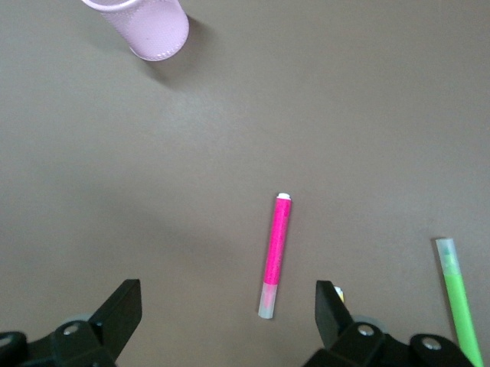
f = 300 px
Lining up the fingers on the pink cup at (145, 27) means moving them 9 cm to the left and 21 cm up.
Straight-line range from the fingertips to the pink marker at (275, 252): 16 cm.
The pink cup at (145, 27) lies ahead of the gripper tips, along the gripper axis, by 16 cm.
